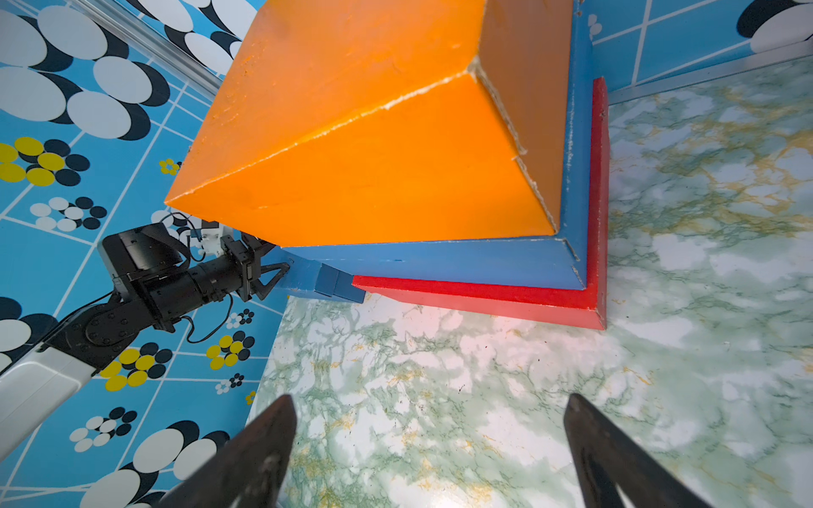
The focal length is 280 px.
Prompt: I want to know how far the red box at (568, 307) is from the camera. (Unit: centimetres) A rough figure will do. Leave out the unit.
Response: 26

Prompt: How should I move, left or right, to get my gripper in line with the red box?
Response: right

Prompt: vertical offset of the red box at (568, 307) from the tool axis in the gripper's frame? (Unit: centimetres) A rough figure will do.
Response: down: 7

